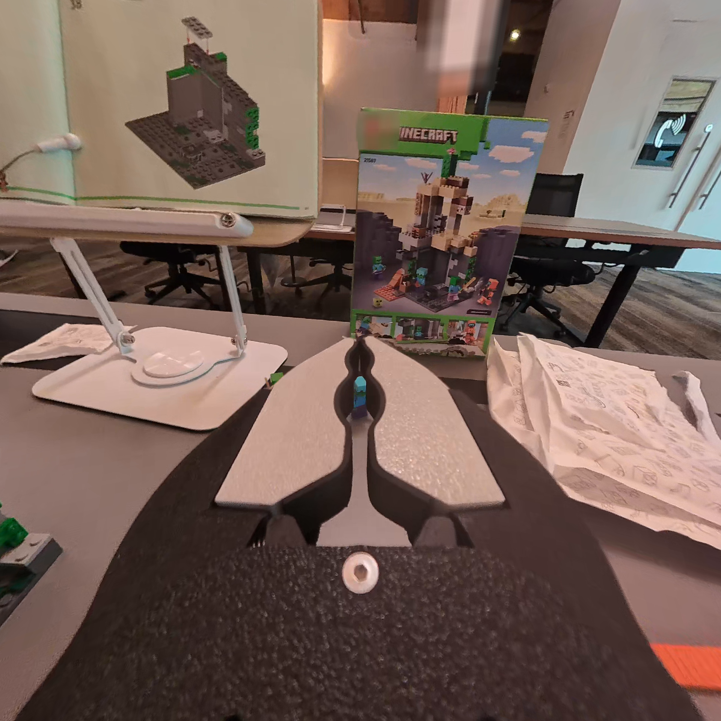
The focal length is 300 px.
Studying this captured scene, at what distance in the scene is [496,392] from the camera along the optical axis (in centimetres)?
31.6

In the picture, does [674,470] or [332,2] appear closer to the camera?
[674,470]

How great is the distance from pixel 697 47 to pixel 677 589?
5.475 m

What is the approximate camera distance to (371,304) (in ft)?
1.281

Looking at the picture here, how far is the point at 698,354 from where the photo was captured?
2050 mm

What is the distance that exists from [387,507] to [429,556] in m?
0.023

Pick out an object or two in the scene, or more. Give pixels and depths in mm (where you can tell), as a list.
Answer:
- small blue-headed minifigure [359,398]
- upright set box [448,234]: 351 mm
- grey table [97,460]: 246 mm

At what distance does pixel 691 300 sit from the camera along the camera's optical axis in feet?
10.136

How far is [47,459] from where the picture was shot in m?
0.244

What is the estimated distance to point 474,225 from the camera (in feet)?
1.135

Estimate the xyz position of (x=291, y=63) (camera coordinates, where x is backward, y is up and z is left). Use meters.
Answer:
(-0.251, 0.247, 0.057)

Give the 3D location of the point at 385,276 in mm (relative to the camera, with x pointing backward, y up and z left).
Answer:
(-375, 104, -31)

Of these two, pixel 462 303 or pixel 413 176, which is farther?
pixel 462 303

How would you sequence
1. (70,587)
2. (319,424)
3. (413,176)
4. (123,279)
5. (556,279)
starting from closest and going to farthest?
(319,424) < (70,587) < (413,176) < (556,279) < (123,279)

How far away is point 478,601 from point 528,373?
1.159ft

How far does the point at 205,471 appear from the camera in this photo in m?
0.070

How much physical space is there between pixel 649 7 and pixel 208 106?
518.2 cm

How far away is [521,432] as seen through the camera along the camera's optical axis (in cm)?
25.4
